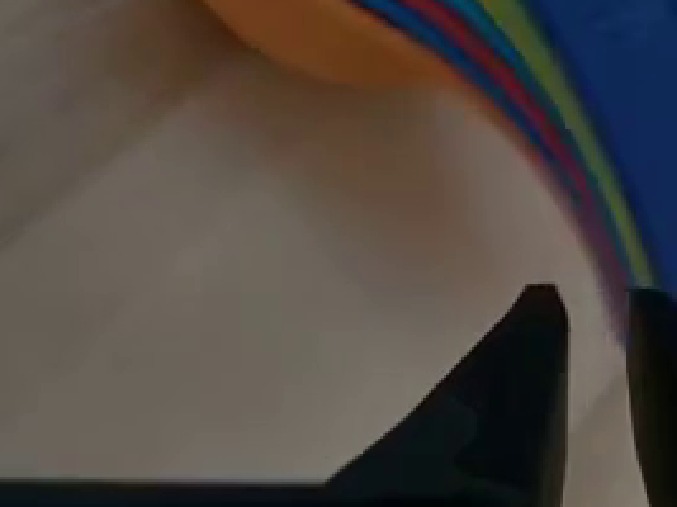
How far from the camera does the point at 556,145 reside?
0.11 meters

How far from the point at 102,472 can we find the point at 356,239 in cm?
6.0

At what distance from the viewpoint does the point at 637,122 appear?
10.7 centimetres

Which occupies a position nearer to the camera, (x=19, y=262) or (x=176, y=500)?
(x=176, y=500)

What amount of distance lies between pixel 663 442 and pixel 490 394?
24 millimetres

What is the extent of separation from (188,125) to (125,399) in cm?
4.9

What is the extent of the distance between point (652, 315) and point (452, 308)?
0.290 ft

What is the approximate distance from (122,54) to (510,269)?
89mm

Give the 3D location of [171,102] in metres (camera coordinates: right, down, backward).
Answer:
(-0.029, -0.027, -0.157)

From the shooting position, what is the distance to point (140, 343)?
0.16 m

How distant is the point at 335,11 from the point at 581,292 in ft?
0.33

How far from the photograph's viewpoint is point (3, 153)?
149mm

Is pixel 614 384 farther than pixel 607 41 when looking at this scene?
Yes

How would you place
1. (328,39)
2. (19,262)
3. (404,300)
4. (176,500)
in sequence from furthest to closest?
(404,300) > (19,262) > (328,39) > (176,500)

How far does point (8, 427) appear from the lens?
15.1 centimetres

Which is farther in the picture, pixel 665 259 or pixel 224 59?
pixel 224 59

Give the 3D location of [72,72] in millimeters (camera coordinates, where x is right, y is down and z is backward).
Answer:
(-44, -31, -152)

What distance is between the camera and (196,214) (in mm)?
159

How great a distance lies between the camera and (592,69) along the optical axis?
0.10 m

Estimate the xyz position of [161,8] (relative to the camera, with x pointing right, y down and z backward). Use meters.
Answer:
(-0.031, -0.044, -0.156)

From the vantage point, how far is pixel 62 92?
0.15m

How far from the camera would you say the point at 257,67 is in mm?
162

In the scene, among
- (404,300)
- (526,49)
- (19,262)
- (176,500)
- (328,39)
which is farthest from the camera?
(404,300)
